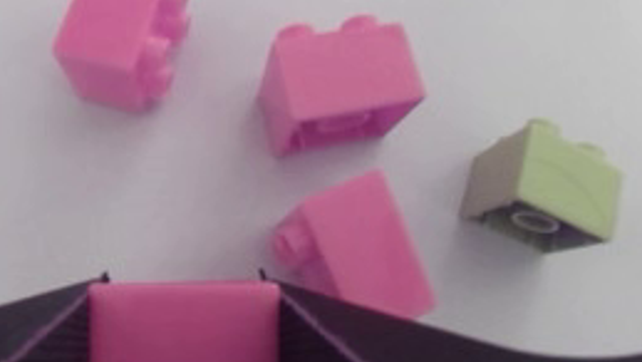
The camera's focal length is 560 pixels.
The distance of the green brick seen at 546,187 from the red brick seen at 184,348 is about 0.088 m.
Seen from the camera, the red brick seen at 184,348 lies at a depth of 0.084 m.
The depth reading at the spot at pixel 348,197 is 0.116 m.
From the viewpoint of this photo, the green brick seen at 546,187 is 0.125 m away.
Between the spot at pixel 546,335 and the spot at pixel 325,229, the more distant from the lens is the spot at pixel 546,335.
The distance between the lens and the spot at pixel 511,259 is 0.154 m.
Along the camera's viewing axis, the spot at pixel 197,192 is 0.139 m out.
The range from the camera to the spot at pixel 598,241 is 0.130 m.
